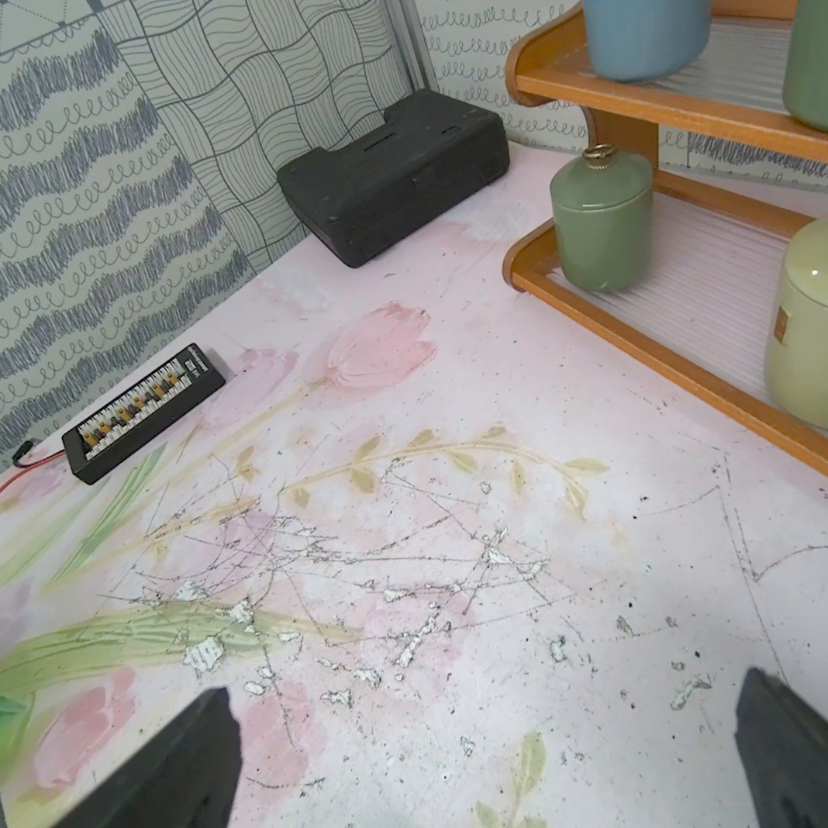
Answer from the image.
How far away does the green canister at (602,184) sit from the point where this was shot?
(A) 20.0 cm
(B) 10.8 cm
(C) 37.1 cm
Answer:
(C)
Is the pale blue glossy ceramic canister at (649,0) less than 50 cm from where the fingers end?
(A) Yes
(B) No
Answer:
(A)
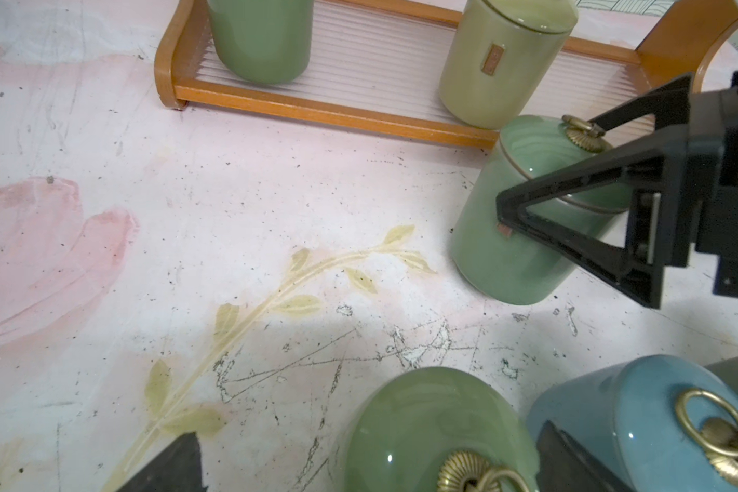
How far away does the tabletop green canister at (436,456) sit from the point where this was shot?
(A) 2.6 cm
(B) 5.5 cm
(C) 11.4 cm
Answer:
(C)
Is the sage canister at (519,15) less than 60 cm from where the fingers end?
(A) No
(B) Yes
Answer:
(B)
